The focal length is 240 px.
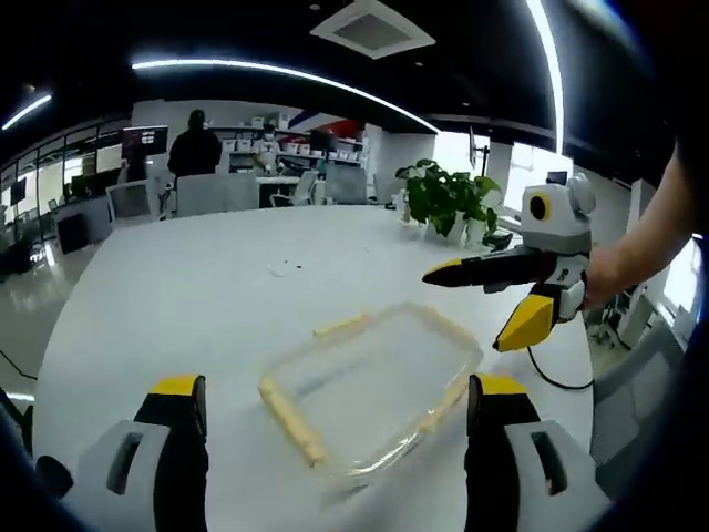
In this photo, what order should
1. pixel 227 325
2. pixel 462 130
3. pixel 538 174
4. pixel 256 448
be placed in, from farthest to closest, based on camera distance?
pixel 462 130, pixel 538 174, pixel 227 325, pixel 256 448

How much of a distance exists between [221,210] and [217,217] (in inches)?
17.48

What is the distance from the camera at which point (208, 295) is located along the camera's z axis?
322 mm

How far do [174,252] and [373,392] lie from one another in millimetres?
530

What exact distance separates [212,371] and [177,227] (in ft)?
2.12

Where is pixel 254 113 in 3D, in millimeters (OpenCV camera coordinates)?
(-2009, -3301, 3933)

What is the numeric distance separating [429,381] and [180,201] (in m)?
1.30

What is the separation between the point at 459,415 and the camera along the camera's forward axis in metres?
0.18

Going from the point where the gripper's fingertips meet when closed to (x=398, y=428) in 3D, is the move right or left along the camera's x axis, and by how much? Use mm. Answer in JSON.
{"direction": "right", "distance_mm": 47}

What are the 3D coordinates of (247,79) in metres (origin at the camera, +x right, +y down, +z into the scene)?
(-1.884, -3.534, 3.019)

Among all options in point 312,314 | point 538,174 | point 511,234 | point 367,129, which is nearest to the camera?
point 312,314

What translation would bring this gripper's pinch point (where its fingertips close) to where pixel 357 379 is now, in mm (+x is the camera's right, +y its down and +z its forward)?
(12, 65, 100)

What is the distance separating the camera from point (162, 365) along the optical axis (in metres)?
0.18

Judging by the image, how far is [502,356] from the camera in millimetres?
266

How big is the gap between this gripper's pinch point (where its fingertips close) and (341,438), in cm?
9.8

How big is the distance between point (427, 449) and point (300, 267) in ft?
1.26

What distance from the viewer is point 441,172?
730 mm

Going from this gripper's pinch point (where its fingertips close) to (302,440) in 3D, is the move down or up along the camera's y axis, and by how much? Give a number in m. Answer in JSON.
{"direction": "down", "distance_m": 0.039}

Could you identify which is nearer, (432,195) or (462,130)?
(432,195)

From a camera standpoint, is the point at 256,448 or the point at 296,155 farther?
the point at 296,155

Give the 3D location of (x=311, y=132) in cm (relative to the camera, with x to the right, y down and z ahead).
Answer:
(-64.5, -240.1, 363.4)

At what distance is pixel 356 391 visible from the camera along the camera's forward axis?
0.687 feet

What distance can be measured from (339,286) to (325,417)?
251 millimetres

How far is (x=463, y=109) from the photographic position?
146.42 inches

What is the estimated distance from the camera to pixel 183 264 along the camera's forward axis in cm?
40.1

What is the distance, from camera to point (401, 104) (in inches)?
165.73
